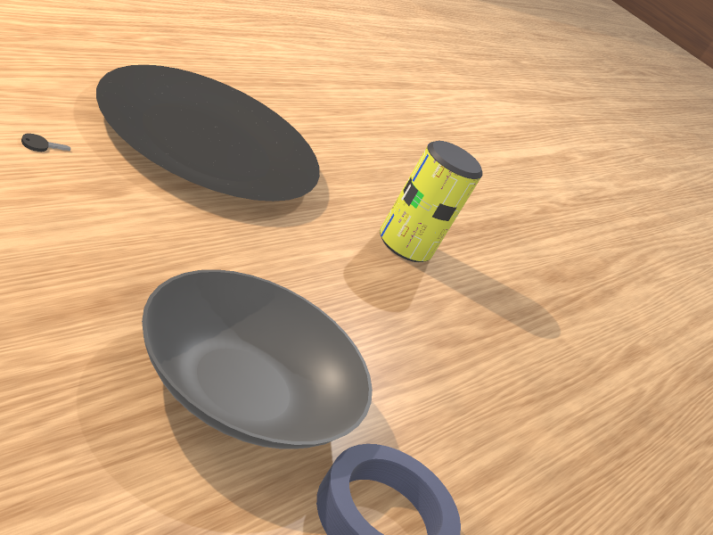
> am i right that the plate near 208,133 is further from camera than the key near 40,143
Return JSON.
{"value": true}
> What is the depth value of the can near 430,201 (inches)? A rough figure will do. Return JSON.
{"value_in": 38}
> How much more distant than the bowl near 255,359 is the surface at 235,145 (inches)? A rough figure will do. Return JSON.
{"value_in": 11}
> Compute the depth of the surface at 288,193 in camera coordinates. (in inches) A rough figure will do. Return JSON.
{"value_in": 39}
> distance camera the surface at 247,358
(in inches) A rough figure will do. Return JSON.
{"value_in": 30}
> The surface at 450,166 vs the surface at 332,484, which is nearer the lens? Return JSON.
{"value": "surface at 332,484"}
> Compute the norm of the vector from the plate near 208,133 to the bowl near 255,359. (in inches) A rough figure will do. Return JSON.
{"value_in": 14}
